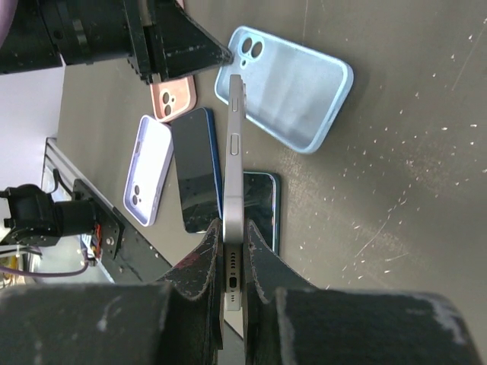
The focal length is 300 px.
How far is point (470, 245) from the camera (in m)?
0.194
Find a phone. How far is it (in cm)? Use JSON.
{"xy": [193, 131], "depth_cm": 35.5}
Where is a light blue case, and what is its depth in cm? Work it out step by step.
Location: (298, 85)
Endpoints: (259, 126), (299, 45)
Span in pixels = √((299 − 259)² + (126 − 45)²) = 90 px
True span ≈ 7.9 cm
Depth = focal length × true span / span in pixels = 300 × 7.9 / 90 = 26.3 cm
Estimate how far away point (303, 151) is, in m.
0.255
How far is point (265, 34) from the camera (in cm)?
28.4
